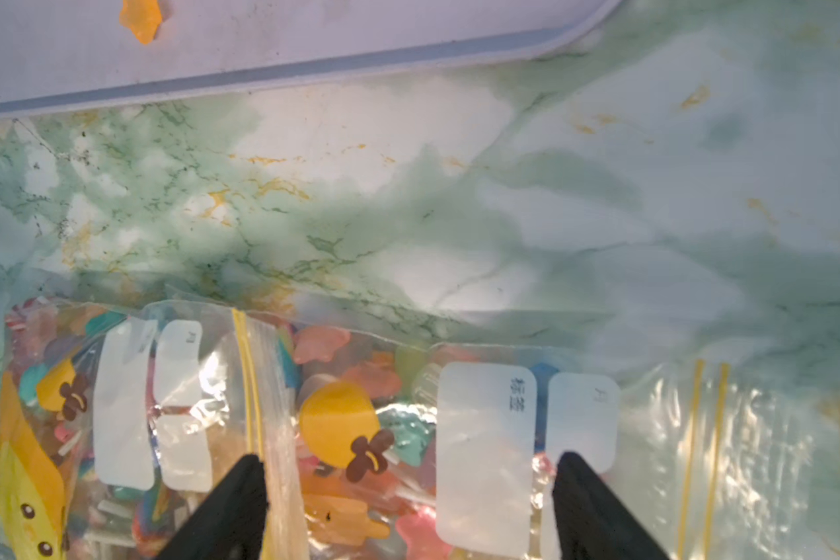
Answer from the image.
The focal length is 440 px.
Compute the distance from the fingertips to the ziploc bag seen at [436, 434]. Answer: 4.4 centimeters.
For the gripper to line up with the pink star candy seen at [427, 550], what vertical move in the gripper's own frame is needed? Answer: Down by 7.0 centimeters.
What's the approach-axis offset to the pink star candy seen at [427, 550] from the fingertips? Answer: 2.6 centimeters.
